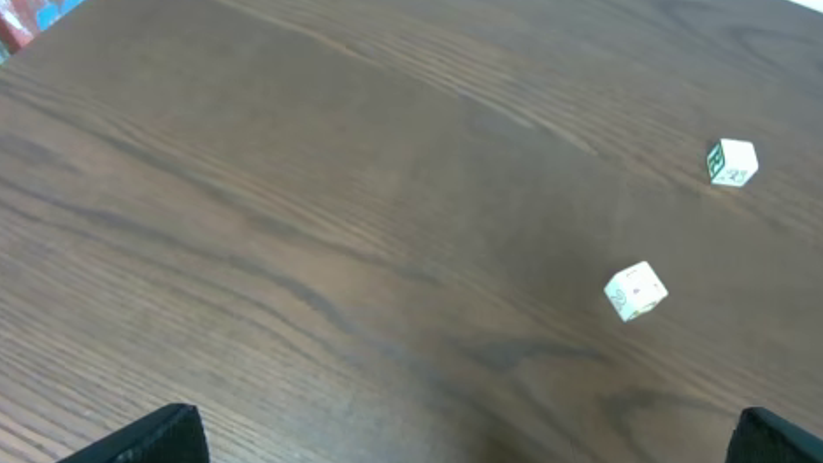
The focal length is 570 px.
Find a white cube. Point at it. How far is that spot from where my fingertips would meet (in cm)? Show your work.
Where the fingertips would meet: at (457, 434), depth ≈ 9.5 cm
White cube: at (636, 292), depth ≈ 42.5 cm
Ahead = object depth - fingertip depth = 42.5 - 9.5 = 33.0 cm
Right of the fingertips ≈ 13.0 cm
Down from the fingertips ≈ 1.0 cm
Total distance = √(ahead² + right² + down²) = √(33.0² + 13.0² + 1.0²) = 35.5 cm
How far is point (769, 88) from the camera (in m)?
0.59
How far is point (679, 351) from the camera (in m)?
0.43
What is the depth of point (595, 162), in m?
0.52
